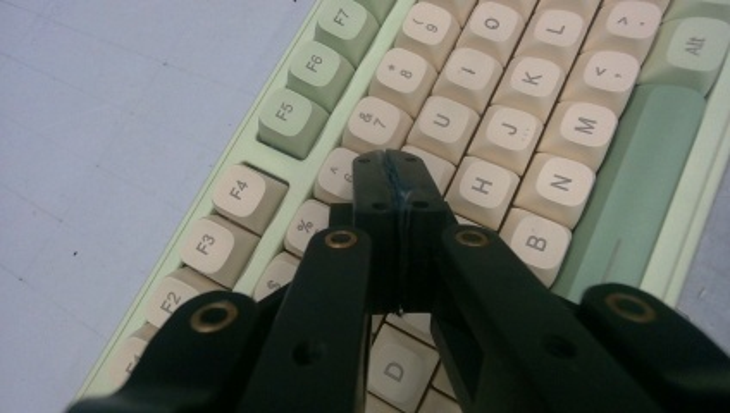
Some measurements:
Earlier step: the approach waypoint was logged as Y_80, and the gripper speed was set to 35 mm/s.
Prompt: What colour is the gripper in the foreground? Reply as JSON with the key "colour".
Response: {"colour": "black"}

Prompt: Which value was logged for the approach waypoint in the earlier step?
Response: The approach waypoint was logged as Y_80.

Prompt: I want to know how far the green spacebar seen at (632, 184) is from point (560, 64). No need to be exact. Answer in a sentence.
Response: The distance from the green spacebar seen at (632, 184) to point (560, 64) is 42 mm.

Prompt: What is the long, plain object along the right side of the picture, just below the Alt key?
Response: The spacebar

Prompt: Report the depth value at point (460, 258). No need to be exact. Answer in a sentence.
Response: From the lens, point (460, 258) is about 71 mm away.

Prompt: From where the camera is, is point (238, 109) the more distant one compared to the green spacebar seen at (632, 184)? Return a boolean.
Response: true

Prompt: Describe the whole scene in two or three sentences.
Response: A black gripper with its jaws together reaches over a keyboard with cream and green keycaps. The keyboard lies at an angle on a pale bluish-grey surface that has a few small dark marks.

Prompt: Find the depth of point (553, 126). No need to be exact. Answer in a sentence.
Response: By my estimate, point (553, 126) is 110 mm from the camera.

